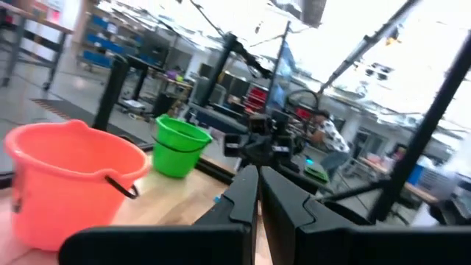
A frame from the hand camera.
the orange bucket at (79, 165) offset from gripper (L/R): Left by 27.0 centimeters
